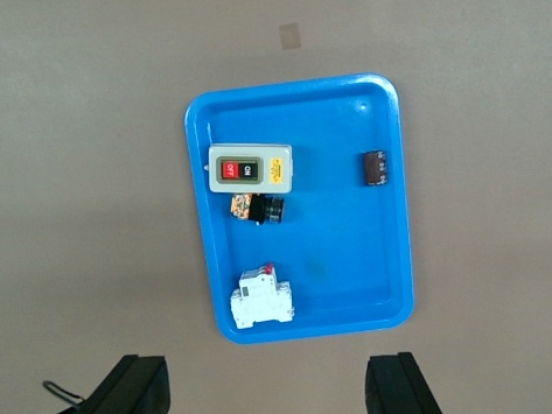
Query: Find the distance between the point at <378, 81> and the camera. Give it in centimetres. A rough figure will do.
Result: Roughly 54 cm.
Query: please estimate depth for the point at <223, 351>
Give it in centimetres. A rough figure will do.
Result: Roughly 65 cm.
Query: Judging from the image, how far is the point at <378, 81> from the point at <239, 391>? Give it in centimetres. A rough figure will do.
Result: Roughly 47 cm.
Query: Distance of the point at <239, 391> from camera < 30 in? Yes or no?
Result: Yes.
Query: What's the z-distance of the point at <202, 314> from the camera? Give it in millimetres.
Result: Roughly 636 mm.
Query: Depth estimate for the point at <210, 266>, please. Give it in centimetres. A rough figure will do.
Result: Roughly 59 cm.
